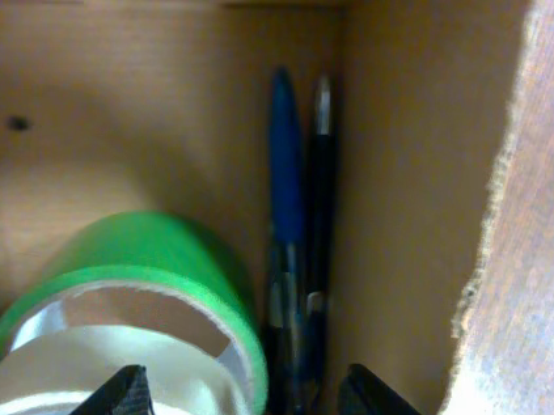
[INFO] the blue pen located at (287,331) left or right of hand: Right
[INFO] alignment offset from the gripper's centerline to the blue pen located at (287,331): 15 mm right, 43 mm down
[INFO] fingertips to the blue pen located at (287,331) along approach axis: 73 mm
